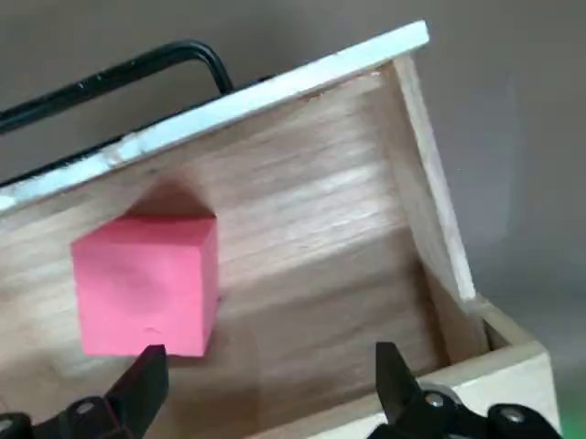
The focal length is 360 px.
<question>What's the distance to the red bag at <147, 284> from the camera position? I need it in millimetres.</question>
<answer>around 165 mm</answer>
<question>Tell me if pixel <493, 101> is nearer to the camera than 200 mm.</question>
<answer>no</answer>
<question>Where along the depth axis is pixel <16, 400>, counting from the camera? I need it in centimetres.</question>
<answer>around 24 cm</answer>
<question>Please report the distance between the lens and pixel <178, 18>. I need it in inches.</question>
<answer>around 11 in</answer>
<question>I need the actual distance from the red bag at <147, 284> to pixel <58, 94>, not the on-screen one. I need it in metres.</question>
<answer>around 0.10 m</answer>
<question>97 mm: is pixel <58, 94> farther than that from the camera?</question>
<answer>yes</answer>
